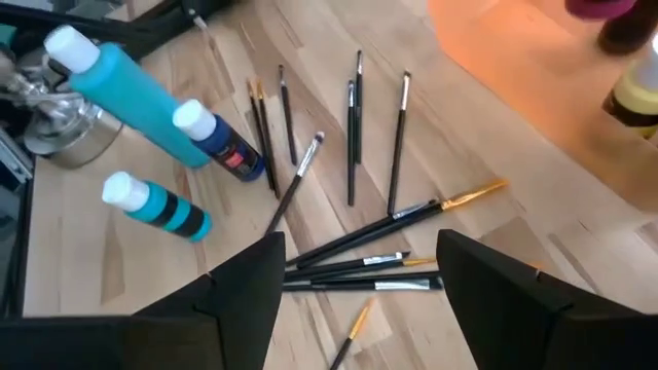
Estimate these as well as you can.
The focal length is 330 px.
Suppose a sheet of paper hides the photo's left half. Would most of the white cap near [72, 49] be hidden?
yes
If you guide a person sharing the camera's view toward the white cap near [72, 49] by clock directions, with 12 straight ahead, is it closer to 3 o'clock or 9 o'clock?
9 o'clock
